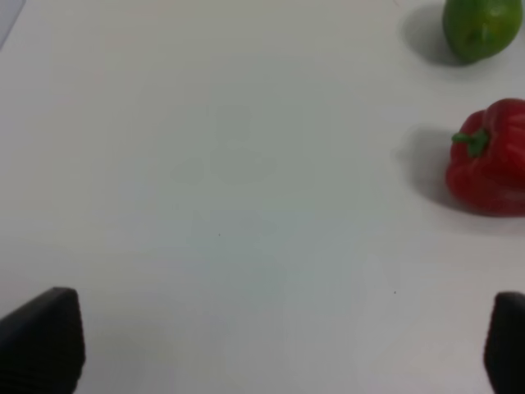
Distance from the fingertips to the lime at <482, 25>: 38.3 cm.
